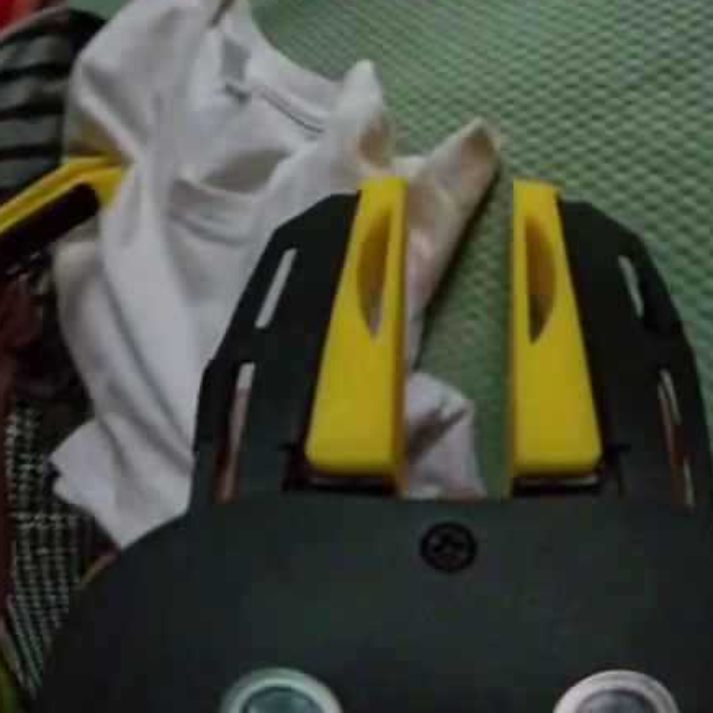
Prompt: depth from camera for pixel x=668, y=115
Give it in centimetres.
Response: 14.6

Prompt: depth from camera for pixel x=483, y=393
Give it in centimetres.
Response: 21.4

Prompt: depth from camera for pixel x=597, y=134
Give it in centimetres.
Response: 16.6

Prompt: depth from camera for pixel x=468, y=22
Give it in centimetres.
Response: 19.6

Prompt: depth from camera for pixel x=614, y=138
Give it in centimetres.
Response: 16.2

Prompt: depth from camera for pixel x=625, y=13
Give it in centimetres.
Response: 14.7

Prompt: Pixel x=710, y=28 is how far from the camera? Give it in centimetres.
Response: 12.5

